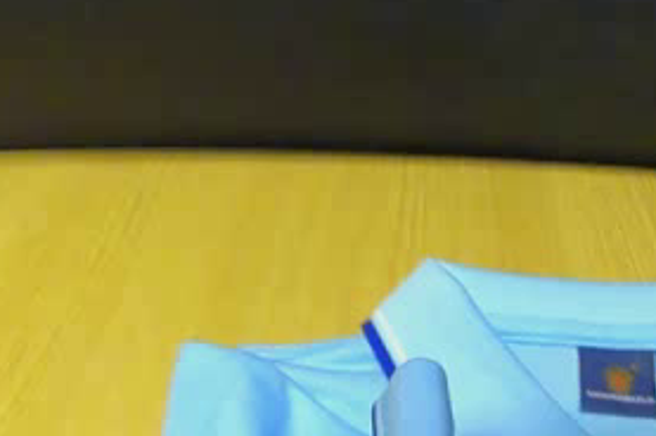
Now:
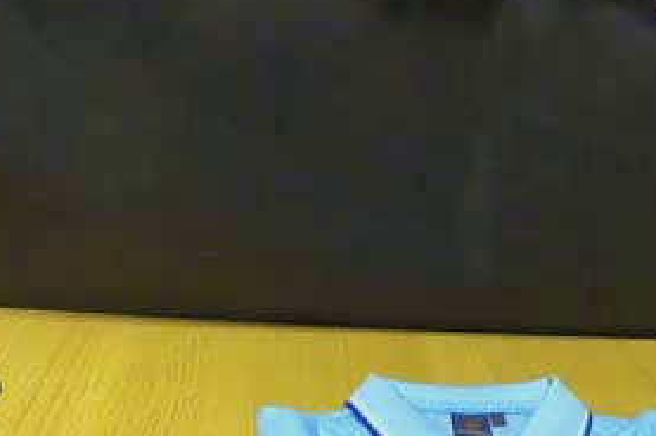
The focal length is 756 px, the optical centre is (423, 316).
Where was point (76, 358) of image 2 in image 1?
out of view
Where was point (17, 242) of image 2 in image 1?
out of view
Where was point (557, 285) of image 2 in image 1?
out of view
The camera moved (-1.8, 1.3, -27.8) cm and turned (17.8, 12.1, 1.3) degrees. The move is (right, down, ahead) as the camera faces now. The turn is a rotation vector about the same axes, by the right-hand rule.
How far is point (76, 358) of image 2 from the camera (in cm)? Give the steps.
Same point in image 1: out of view, so can't triangulate
Depth by eye ~ 51.5 cm
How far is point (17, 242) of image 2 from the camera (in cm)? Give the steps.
Same point in image 1: out of view, so can't triangulate
Depth by eye ~ 52.4 cm
